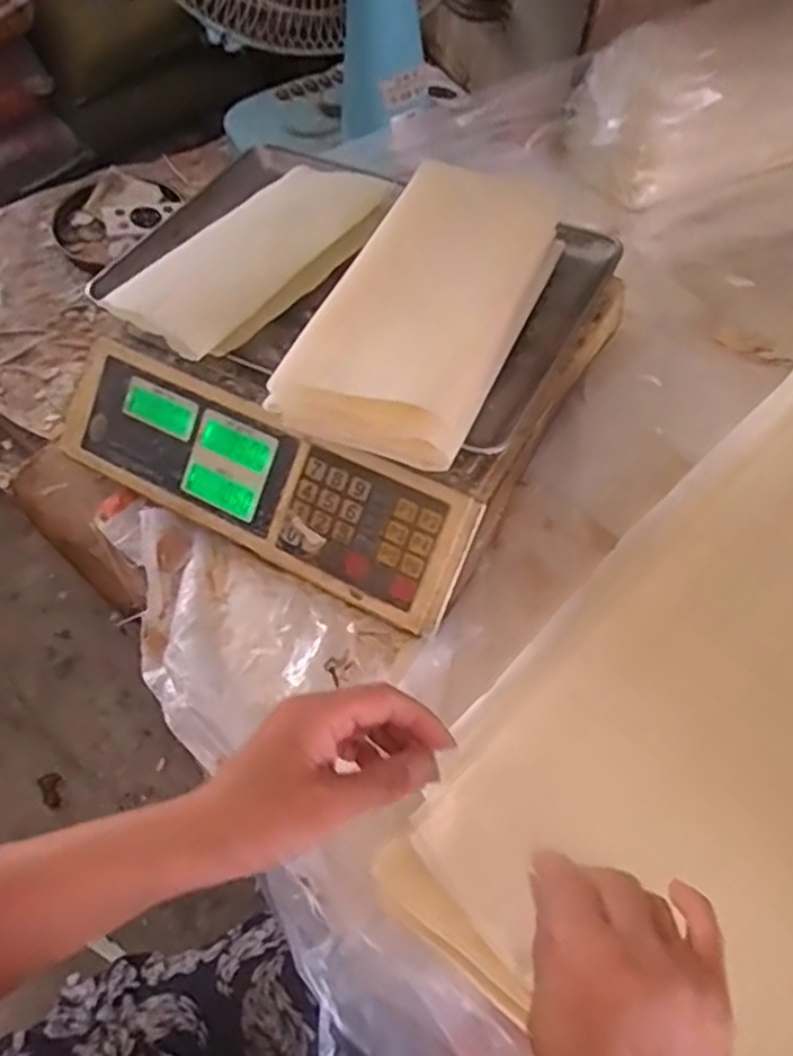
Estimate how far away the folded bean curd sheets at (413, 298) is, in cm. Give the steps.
Edge pixels: (492, 175), (349, 448)
Actual size ≈ 20.4 cm
Size in the image = √((492 − 349)² + (448 − 175)²) = 308 px
Focal length ≈ 740 px
Depth = focal length × actual size / size in the image = 740 × 20.4 / 308 = 49.0 cm
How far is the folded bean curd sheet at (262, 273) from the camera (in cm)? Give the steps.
Edge pixels: (90, 295), (396, 185)
Actual size ≈ 23.9 cm
Size in the image = √((396 − 90)² + (295 − 185)²) = 325 px
Depth = focal length × actual size / size in the image = 740 × 23.9 / 325 = 54.4 cm
